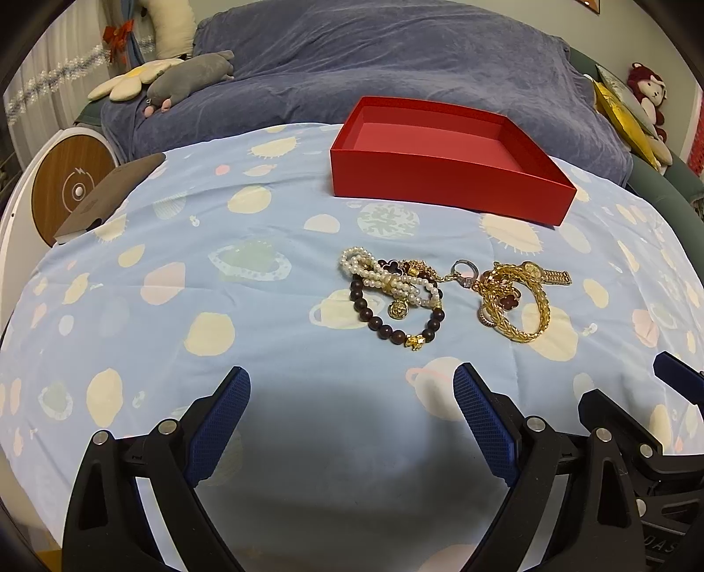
the spot at (365, 474) or the spot at (218, 132) nearer to camera Answer: spot at (365, 474)
Give the depth of the spot at (301, 119) relative to the camera. [cm] Answer: 69.8
Which is closer: the spot at (458, 226), the spot at (465, 298)? Answer: spot at (465, 298)
Depth of the spot at (362, 513) from the viewer, in cm? Answer: 9.8
How far apart are the spot at (465, 298) and the spot at (218, 132) in real space, point to point, in cm? Answer: 93.0
